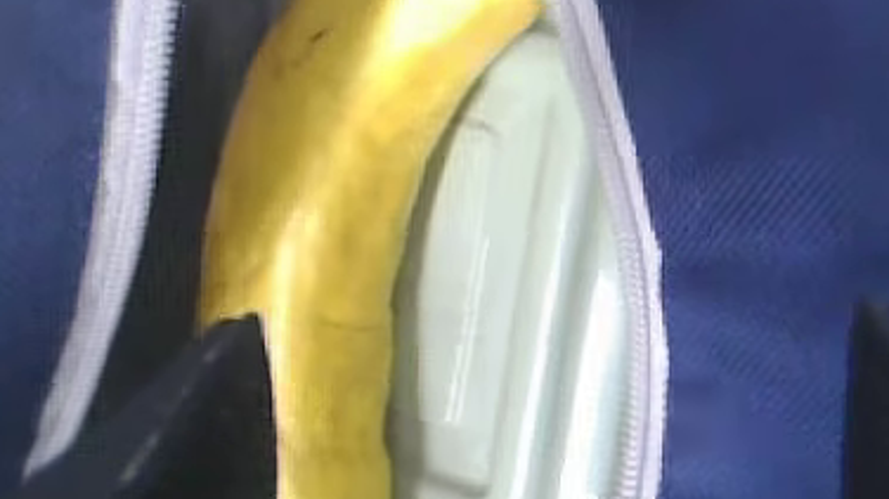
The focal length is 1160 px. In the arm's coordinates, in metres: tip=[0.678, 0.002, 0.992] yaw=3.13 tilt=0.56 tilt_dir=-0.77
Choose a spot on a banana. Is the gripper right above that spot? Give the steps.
Banana: pixel (374, 53)
Going straight down, the gripper lands at: (659, 330)
Gap right in the image ~ -0.075 m
Gap up in the image ~ 0.040 m
Image right, in the arm's axes = (cos(yaw), sin(yaw)) = (cos(3.13), sin(3.13)) = (-1.000, 0.012)
Image up, in the arm's axes = (-sin(yaw), cos(yaw)) = (-0.012, -1.000)
Move = gap right * image right + gap up * image up = -0.075 * (-1.000, 0.012) + 0.040 * (-0.012, -1.000) = (0.075, -0.041) m
New position = tip + move = (0.678, 0.002) + (0.075, -0.041) = (0.753, -0.039) m
Length of the move = sqrt(0.075**2 + (-0.041)**2) = 0.085 m
Lined up (within 0.02 m)? 0.085 >= 0.02, so no
